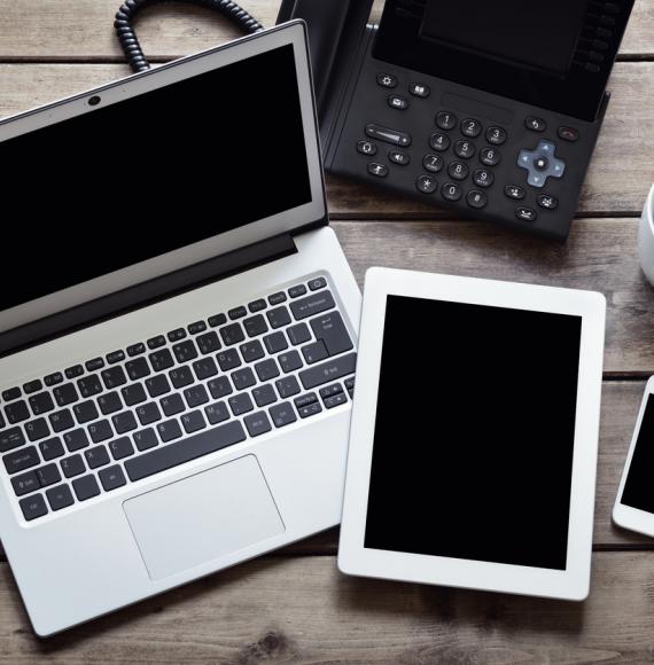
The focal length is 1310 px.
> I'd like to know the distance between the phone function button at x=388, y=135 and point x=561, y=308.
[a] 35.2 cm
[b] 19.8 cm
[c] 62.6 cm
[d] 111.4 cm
b
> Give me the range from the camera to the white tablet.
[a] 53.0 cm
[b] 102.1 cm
b
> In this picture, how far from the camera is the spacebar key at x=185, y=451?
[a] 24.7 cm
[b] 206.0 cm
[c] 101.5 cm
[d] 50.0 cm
c
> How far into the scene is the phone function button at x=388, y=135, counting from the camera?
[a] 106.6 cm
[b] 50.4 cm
a
